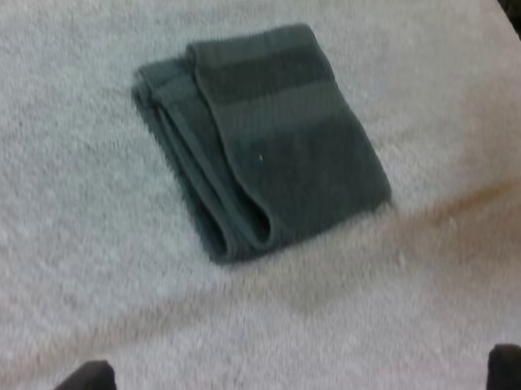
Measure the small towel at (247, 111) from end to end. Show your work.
Actual size: about 14.7 cm
Edge pixels: (214, 41), (307, 237)
Size in pixels = sqrt((307 - 214)^2 + (237 - 41)^2) = 217 px
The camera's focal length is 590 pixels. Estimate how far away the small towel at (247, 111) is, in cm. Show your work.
Distance from the camera = focal length * actual size / size in pixels = 590 * 14.7 / 217 = 40.0 cm
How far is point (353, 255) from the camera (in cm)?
39.7
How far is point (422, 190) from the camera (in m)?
0.454
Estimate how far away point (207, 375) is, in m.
0.317
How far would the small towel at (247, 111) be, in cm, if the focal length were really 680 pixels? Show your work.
Distance from the camera = focal length * actual size / size in pixels = 680 * 14.7 / 217 = 46.1 cm
